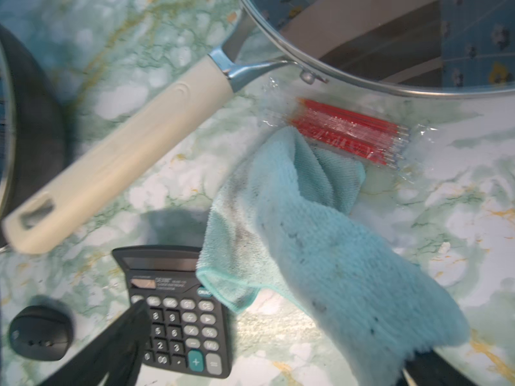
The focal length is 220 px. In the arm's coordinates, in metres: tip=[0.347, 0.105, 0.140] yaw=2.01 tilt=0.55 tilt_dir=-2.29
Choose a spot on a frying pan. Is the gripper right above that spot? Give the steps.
Frying pan: at (45, 220)
Going straight down, the gripper lands at: (280, 246)
Gap right in the image ≈ -0.138 m
Gap up in the image ≈ 0.032 m
Image right, in the arm's axes = (cos(yaw), sin(yaw)) = (cos(2.01), sin(2.01)) = (-0.425, 0.905)
Image up, in the arm's axes = (-sin(yaw), cos(yaw)) = (-0.905, -0.425)
Move = gap right · image right + gap up · image up = -0.138 · (-0.425, 0.905) + 0.032 · (-0.905, -0.425) = (0.030, -0.138) m
Goal = tip + move = (0.347, 0.105) + (0.030, -0.138) = (0.377, -0.033) m
Length of the move = √(0.030² + (-0.138)²) = 0.141 m
Lined up (within 0.02 m)? 0.141 ≥ 0.02, so no
